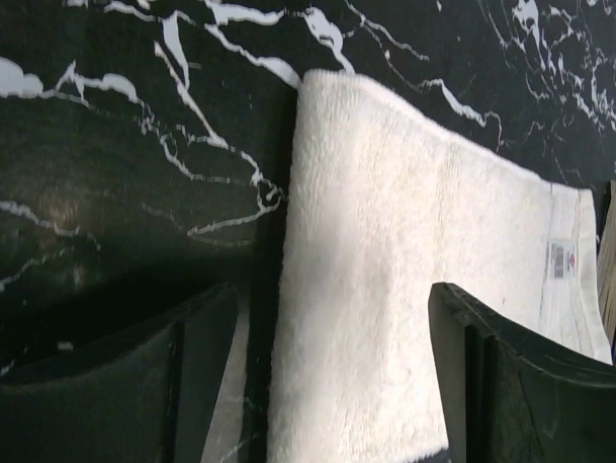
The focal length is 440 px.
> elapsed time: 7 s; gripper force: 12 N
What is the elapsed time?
The elapsed time is 7 s.
> For the surface at x=569, y=134 and the towel at x=401, y=244, which is farther from the camera?
The surface at x=569, y=134
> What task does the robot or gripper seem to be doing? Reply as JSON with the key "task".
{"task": "handling or folding a cloth"}
> Of the surface at x=68, y=93 and the surface at x=310, y=267, which sits deeper in the scene?
The surface at x=310, y=267
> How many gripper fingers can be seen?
There are two gripper fingers in view.
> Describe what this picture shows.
A white towel lies on a black marble-patterned surface with white veins, with two dark gripper fingers in the foreground.
